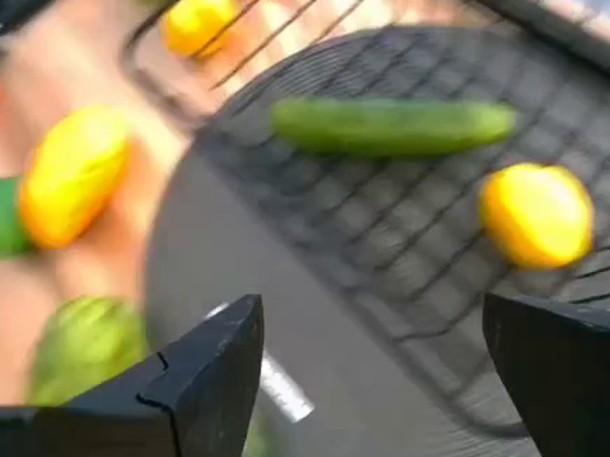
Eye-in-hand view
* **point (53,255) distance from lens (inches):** 15
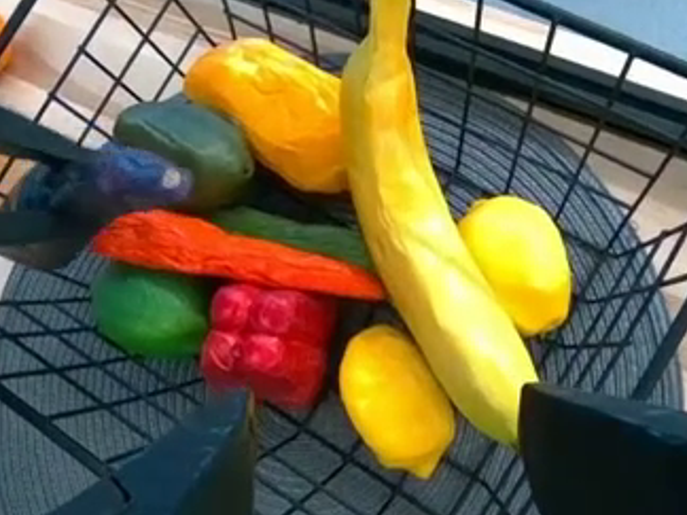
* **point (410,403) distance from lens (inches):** 12
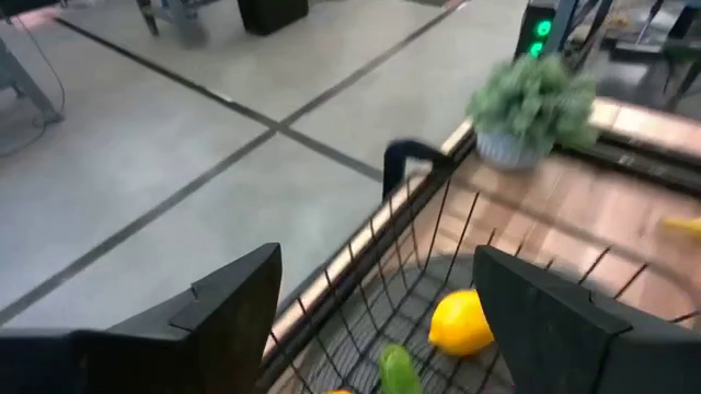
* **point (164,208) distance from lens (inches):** 65
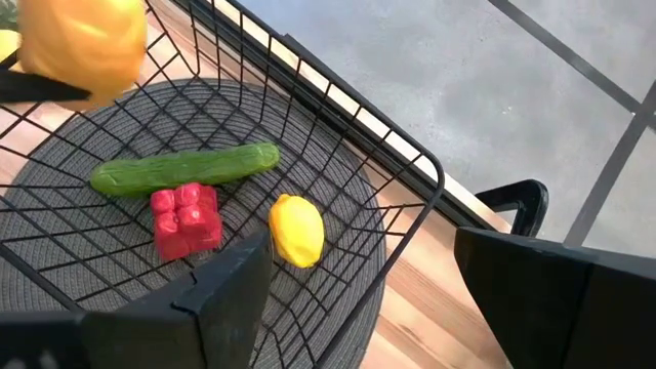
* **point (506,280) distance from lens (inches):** 3
